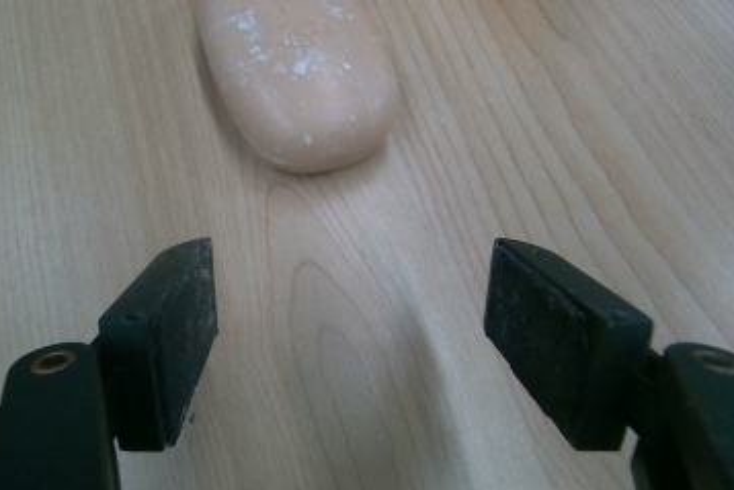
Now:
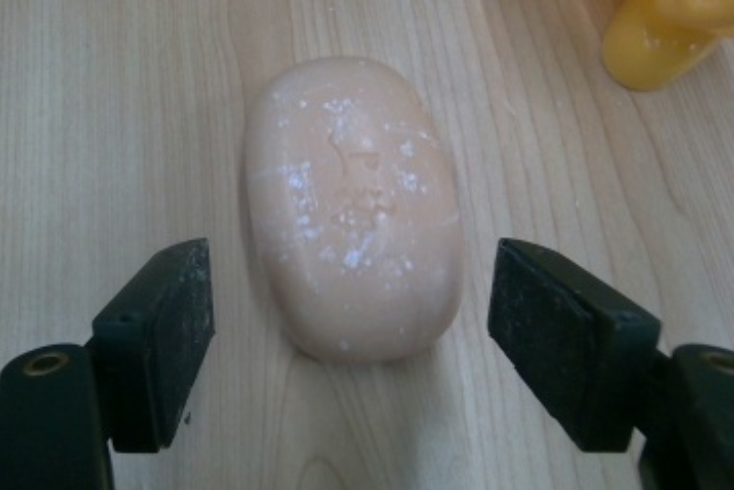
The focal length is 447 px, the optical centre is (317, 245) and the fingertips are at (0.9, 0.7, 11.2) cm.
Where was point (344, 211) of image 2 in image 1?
[287, 37]
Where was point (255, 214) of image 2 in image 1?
[213, 62]
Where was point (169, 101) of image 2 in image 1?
[125, 17]
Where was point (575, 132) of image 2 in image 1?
out of view
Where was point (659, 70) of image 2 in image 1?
out of view
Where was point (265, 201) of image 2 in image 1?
[221, 47]
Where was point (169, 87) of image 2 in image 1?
[124, 7]
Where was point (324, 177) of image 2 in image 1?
[267, 17]
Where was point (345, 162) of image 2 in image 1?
[282, 5]
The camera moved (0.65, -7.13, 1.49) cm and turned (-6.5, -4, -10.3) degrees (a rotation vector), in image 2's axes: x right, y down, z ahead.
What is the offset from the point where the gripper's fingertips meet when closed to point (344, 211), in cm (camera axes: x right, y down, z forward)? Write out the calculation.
In image 1: (287, 37)
Lens distortion: small
With the camera's turn undone = (287, 37) rotated by (6.5, 4, 10.3) degrees = (362, -28)
Parallax in y = -28 - 211 = -239 px
Pixels from centre = -28 - 245 = -273 px
Depth = (focal length * move down - pixels from centre * move ahead) / parallax = (447 * (-7.13) - (-273) * 1.49) / (-239) = (-3187.11 - (-406.77)) / (-239) = -2780.34 / (-239) = 11.6 cm
Right of the camera = (x - centre x) * depth / focal length = (344 - 317) * 11.6 / 447 = 0.7 cm
Down from the camera = (y - centre y) * depth / focal length = (211 - 245) * 11.6 / 447 = -0.9 cm
Offset = (right, down, depth) - fingertips = (0.7, -0.9, 11.6) - (0.9, 0.7, 11.2) = (-0.2, -1.6, 0.4) cm
Would the fingertips close on that exact spot? maybe
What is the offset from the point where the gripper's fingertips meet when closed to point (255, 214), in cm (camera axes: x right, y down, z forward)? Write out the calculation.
In image 1: (213, 62)
Lens distortion: small
With the camera's turn undone = (213, 62) rotated by (6.5, 4, 10.3) degrees = (281, -12)
Parallax in y = -12 - 214 = -226 px
Pixels from centre = -12 - 245 = -257 px
Depth = (focal length * move down - pixels from centre * move ahead) / parallax = (447 * (-7.13) - (-257) * 1.49) / (-226) = (-3187.11 - (-382.93)) / (-226) = -2804.18 / (-226) = 12.4 cm
Right of the camera = (x - centre x) * depth / focal length = (255 - 317) * 12.4 / 447 = -1.7 cm
Down from the camera = (y - centre y) * depth / focal length = (214 - 245) * 12.4 / 447 = -0.9 cm
Offset = (right, down, depth) - fingertips = (-1.7, -0.9, 12.4) - (0.9, 0.7, 11.2) = (-2.6, -1.6, 1.2) cm
Would the fingertips close on that exact spot? no
